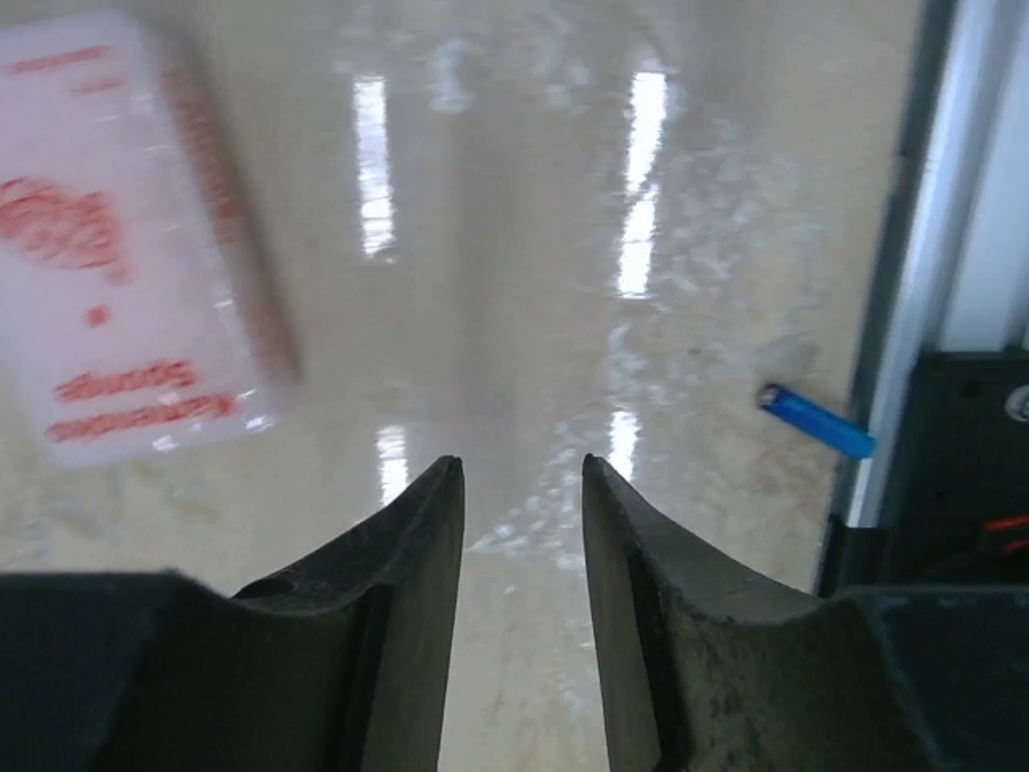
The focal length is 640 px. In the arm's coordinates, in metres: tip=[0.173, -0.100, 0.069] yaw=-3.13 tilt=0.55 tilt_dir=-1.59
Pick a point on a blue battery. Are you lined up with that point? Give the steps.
Blue battery: pixel (788, 406)
Going straight down, the gripper lands at: (520, 388)
Gap right in the image ≈ 0.088 m
Gap up in the image ≈ -0.005 m
Image right, in the arm's axes = (cos(yaw), sin(yaw)) = (cos(-3.13), sin(-3.13)) = (-1.000, -0.012)
Image up, in the arm's axes = (-sin(yaw), cos(yaw)) = (0.012, -1.000)
Move = gap right * image right + gap up * image up = 0.088 * (-1.000, -0.012) + (-0.005) * (0.012, -1.000) = (-0.088, 0.004) m
Target = tip + move = (0.173, -0.100) + (-0.088, 0.004) = (0.085, -0.096) m
Distance to move = sqrt((-0.088)^2 + 0.004^2) = 0.088 m
Lined up (within 0.02 m)? 0.088 >= 0.02, so no
